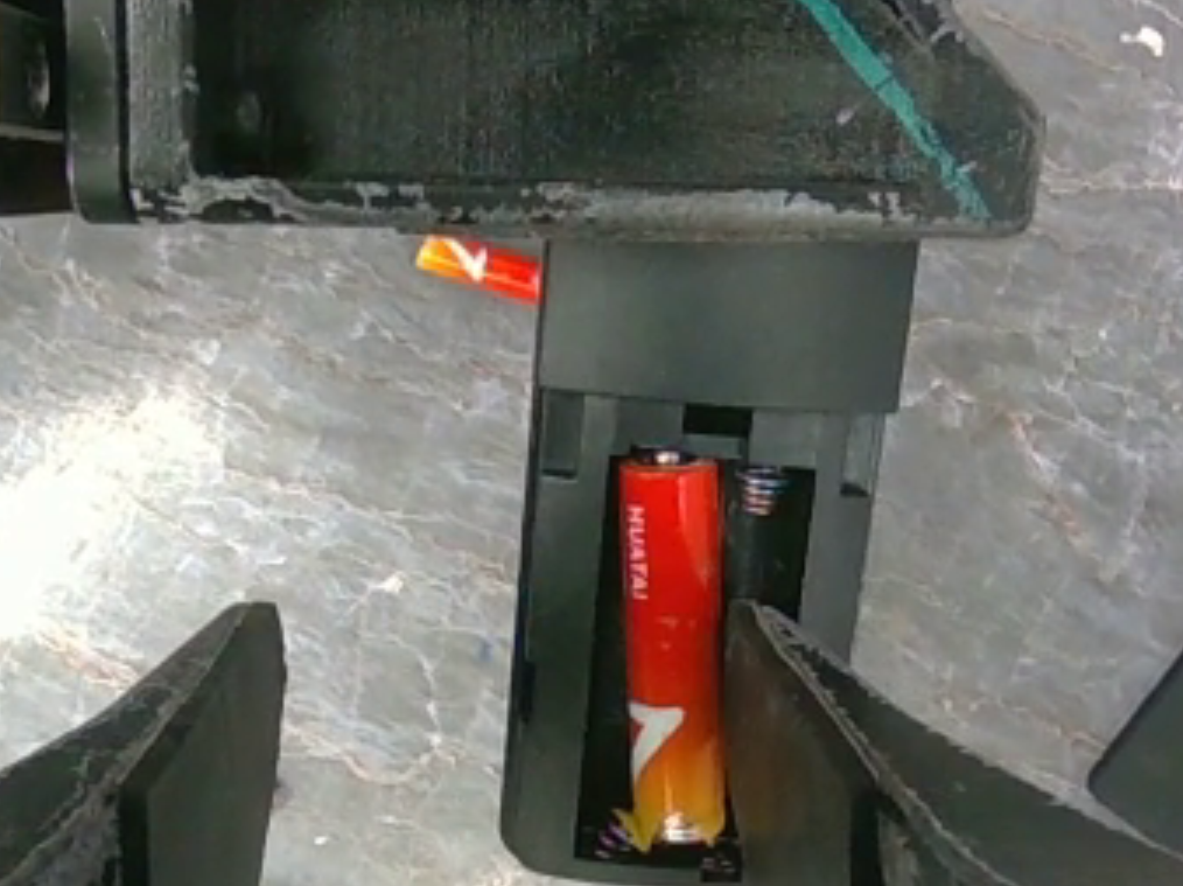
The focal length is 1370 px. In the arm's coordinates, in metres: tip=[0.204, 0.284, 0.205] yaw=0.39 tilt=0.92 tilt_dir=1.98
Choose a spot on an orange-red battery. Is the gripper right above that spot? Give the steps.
Orange-red battery: at (666, 492)
Spot straight below the gripper: (494, 635)
Error right in the image ≈ 0.018 m
Error up in the image ≈ 0.015 m
Image right, in the arm's axes = (cos(yaw), sin(yaw)) = (cos(0.39), sin(0.39)) = (0.925, 0.380)
Image up, in the arm's axes = (-sin(yaw), cos(yaw)) = (-0.380, 0.925)
Move = error right · image right + error up · image up = 0.018 · (0.925, 0.380) + 0.015 · (-0.380, 0.925) = (0.011, 0.021) m
New position = tip + move = (0.204, 0.284) + (0.011, 0.021) = (0.215, 0.305) m
Distance to move = √(0.011² + 0.021²) = 0.024 m
Lined up (within 0.02 m)? 0.024 ≥ 0.02, so no
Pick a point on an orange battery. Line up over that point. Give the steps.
Orange battery: at (495, 271)
Spot straight below the gripper: (494, 635)
Error right in the image ≈ -0.005 m
Error up in the image ≈ 0.073 m
Image right, in the arm's axes = (cos(yaw), sin(yaw)) = (cos(0.39), sin(0.39)) = (0.925, 0.380)
Image up, in the arm's axes = (-sin(yaw), cos(yaw)) = (-0.380, 0.925)
Move = error right · image right + error up · image up = -0.005 · (0.925, 0.380) + 0.073 · (-0.380, 0.925) = (-0.032, 0.066) m
New position = tip + move = (0.204, 0.284) + (-0.032, 0.066) = (0.172, 0.350) m
Distance to move = √((-0.032)² + 0.066²) = 0.073 m
Lined up already (within 0.02 m)? 0.073 ≥ 0.02, so no
